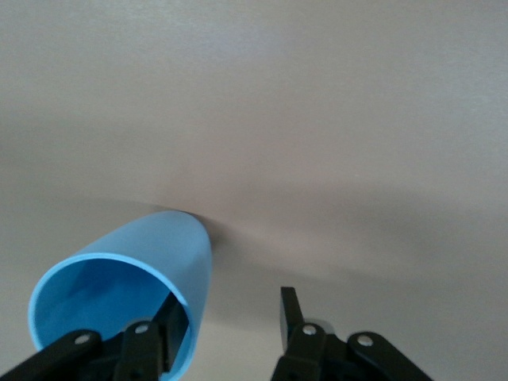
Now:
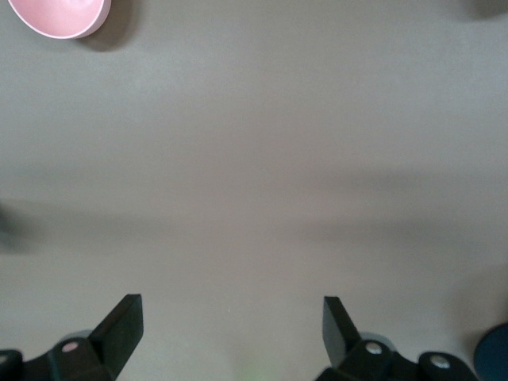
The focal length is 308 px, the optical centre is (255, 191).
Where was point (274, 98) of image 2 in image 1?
out of view
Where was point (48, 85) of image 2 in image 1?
out of view
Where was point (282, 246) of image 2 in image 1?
[294, 258]
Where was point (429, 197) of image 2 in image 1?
out of view
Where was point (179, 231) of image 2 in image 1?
[78, 178]
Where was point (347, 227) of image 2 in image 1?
[446, 247]
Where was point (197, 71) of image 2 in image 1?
out of view
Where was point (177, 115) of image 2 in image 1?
out of view
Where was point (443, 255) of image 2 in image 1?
out of view
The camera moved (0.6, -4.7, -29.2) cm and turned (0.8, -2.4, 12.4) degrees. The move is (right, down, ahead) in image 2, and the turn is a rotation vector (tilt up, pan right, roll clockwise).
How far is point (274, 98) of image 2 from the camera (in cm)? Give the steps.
In image 1: out of view, so can't triangulate
Depth by eye: about 46.6 cm
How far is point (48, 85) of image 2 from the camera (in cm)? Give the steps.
In image 1: out of view, so can't triangulate
Depth by eye: about 47.8 cm
